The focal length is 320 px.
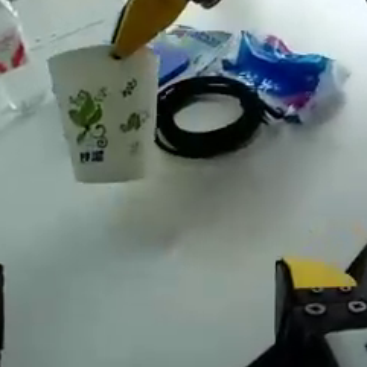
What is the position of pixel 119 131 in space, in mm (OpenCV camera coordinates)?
(-37, -30, 182)

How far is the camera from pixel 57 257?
0.736 ft

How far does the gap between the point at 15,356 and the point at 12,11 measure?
0.340m

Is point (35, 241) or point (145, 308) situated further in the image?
point (35, 241)

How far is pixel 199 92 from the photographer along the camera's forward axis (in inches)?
12.92

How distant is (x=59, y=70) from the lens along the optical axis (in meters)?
0.165

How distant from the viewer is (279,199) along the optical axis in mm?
240

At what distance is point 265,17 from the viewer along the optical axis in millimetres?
467

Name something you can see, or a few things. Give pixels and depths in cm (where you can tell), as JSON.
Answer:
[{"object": "black cable coil", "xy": [209, 113]}, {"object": "blue packet", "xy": [282, 75], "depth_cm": 31.7}, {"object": "water bottle", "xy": [3, 48]}, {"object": "white table", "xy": [23, 264], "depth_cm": 22.1}, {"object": "white paper cup", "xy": [104, 118], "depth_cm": 17.7}]

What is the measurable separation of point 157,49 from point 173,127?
16.5cm

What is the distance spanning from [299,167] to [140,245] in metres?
0.141

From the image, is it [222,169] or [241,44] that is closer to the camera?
[222,169]

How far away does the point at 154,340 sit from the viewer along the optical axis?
0.594 feet

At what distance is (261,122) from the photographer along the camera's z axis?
0.281 metres

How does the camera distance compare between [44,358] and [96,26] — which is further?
[96,26]

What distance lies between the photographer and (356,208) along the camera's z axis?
0.223 metres

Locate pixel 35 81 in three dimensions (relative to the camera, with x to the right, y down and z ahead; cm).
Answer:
(-17.8, -12.0, 34.3)

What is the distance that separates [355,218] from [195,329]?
0.453ft
